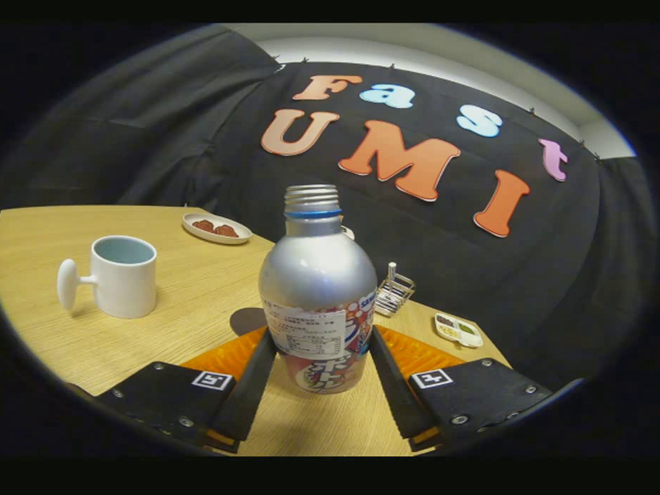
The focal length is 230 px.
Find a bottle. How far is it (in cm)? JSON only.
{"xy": [317, 274], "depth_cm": 10.2}
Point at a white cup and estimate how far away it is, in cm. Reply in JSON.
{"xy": [122, 267], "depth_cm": 16.8}
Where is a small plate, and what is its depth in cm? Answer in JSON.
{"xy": [210, 217], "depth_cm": 68.8}
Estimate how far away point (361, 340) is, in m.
0.121
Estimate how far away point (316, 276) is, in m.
0.101
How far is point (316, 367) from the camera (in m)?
0.117
